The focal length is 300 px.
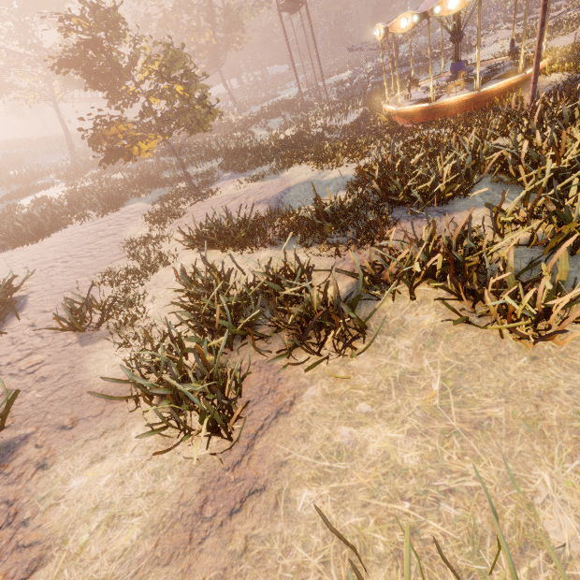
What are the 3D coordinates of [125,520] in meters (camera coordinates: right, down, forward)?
(-2.05, 2.87, 3.75)

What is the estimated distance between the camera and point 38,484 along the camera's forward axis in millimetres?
4353

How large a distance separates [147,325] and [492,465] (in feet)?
23.7

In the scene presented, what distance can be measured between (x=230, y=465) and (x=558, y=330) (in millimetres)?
4419

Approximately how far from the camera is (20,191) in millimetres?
23461

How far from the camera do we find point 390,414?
3980mm

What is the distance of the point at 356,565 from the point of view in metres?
2.91

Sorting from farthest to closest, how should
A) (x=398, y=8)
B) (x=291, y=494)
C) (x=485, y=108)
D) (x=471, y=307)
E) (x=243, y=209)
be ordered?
(x=398, y=8)
(x=485, y=108)
(x=243, y=209)
(x=471, y=307)
(x=291, y=494)

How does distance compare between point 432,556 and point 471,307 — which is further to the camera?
point 471,307

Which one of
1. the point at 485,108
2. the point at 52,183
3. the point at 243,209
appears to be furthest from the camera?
the point at 52,183

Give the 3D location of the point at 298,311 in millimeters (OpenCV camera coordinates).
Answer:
(162, 395, 5409)

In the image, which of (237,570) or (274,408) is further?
(274,408)

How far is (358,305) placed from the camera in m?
5.78

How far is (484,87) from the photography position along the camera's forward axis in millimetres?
14226

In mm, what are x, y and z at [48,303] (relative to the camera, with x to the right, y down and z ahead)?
(-7256, 404, 9032)

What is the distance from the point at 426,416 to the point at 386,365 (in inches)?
36.5

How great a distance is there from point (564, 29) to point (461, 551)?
3614 cm

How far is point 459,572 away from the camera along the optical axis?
2677mm

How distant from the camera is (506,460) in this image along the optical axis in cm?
321

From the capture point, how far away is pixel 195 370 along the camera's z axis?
5.74m

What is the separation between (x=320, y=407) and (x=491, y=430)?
2.11 m

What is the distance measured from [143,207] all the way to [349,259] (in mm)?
13612

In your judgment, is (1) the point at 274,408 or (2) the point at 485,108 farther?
(2) the point at 485,108
